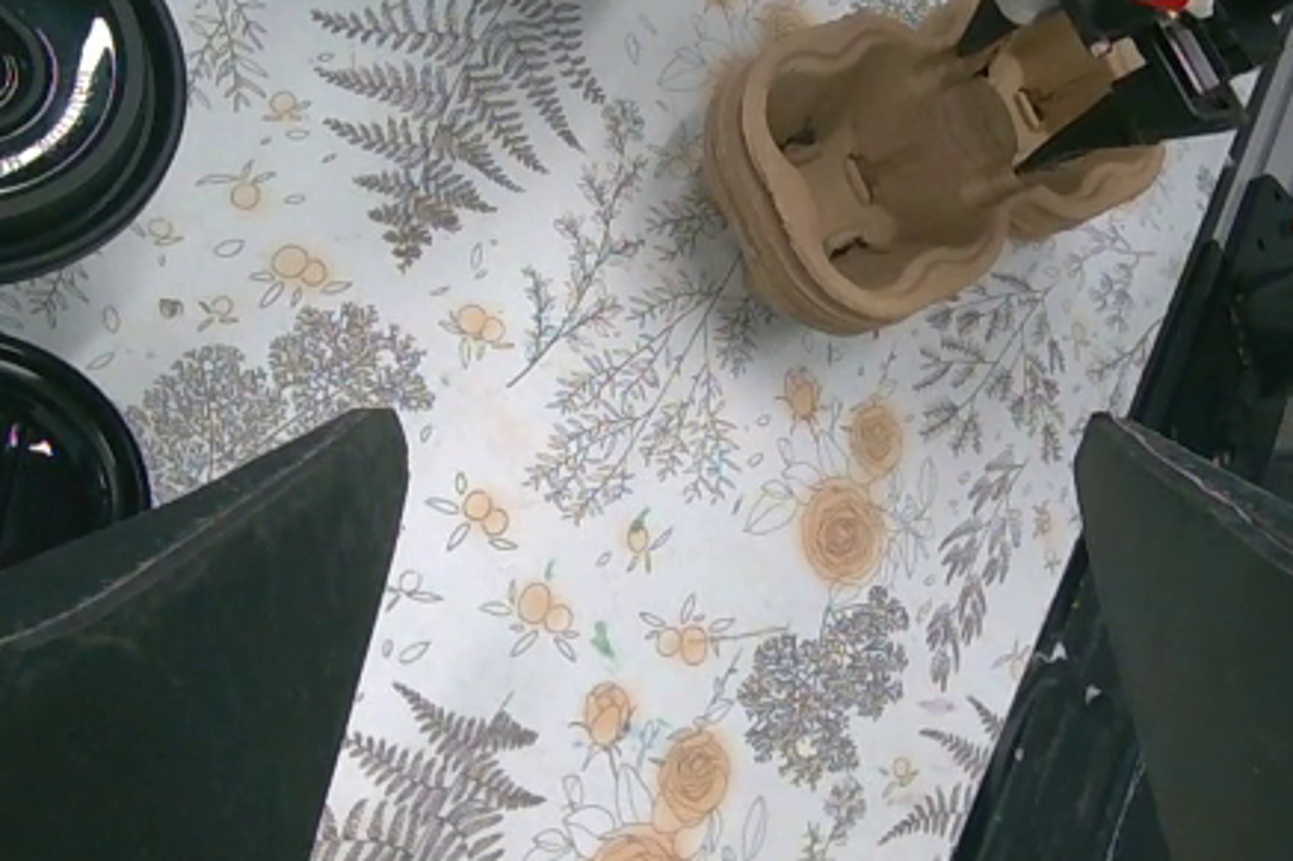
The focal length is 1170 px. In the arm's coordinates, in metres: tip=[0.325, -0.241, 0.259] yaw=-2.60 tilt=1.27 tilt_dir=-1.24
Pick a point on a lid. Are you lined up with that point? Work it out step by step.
Lid: at (1, 39)
Going straight down, the gripper lands at: (304, 583)
Error right in the image ≈ -0.097 m
Error up in the image ≈ 0.093 m
Image right, in the arm's axes = (cos(yaw), sin(yaw)) = (cos(-2.60), sin(-2.60)) = (-0.857, -0.516)
Image up, in the arm's axes = (-sin(yaw), cos(yaw)) = (0.516, -0.857)
Move = error right · image right + error up · image up = -0.097 · (-0.857, -0.516) + 0.093 · (0.516, -0.857) = (0.131, -0.030) m
Goal = tip + move = (0.325, -0.241) + (0.131, -0.030) = (0.456, -0.271) m
Length of the move = √(0.131² + (-0.030)²) = 0.134 m
Lined up (within 0.02 m)? 0.134 ≥ 0.02, so no
